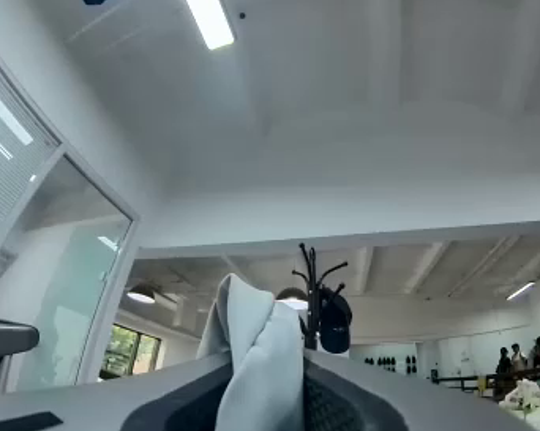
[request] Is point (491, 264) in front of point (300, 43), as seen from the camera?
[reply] No
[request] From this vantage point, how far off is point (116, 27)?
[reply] 1.82 m
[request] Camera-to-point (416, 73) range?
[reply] 2.24 m
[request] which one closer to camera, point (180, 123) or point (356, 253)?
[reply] Point (180, 123)
